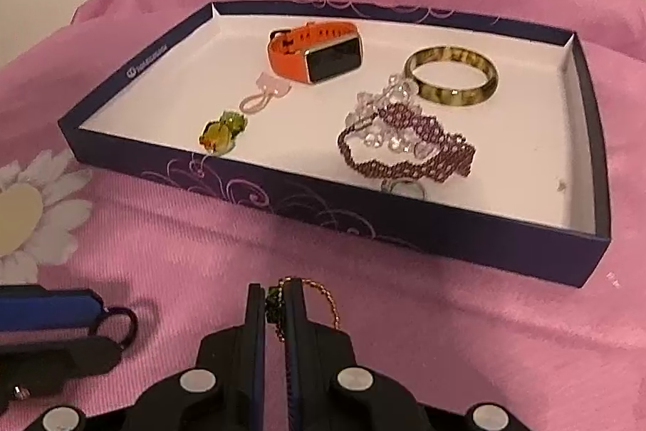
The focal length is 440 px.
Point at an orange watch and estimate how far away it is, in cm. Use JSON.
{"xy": [321, 50], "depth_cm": 26.7}
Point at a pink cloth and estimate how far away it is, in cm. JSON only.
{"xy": [602, 366], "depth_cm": 11.8}
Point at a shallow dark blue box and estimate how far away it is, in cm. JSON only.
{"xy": [562, 253], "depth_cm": 13.6}
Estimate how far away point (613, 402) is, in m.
0.11
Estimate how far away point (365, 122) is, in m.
0.22
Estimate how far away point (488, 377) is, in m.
0.13
